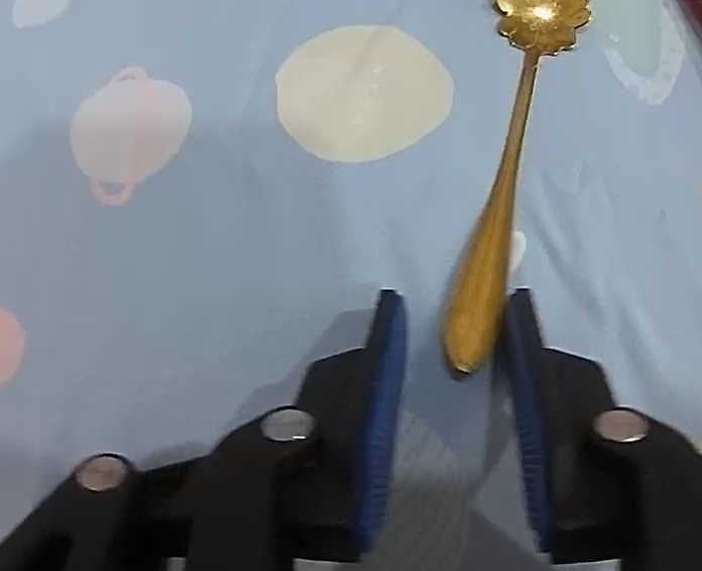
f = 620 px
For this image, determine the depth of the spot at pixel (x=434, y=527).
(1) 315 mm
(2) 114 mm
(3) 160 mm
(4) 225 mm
2
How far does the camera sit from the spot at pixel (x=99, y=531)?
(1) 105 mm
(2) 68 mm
2
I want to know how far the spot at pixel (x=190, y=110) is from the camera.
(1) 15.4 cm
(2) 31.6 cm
1
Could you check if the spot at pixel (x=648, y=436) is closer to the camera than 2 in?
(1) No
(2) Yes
1
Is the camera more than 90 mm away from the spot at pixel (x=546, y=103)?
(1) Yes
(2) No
1
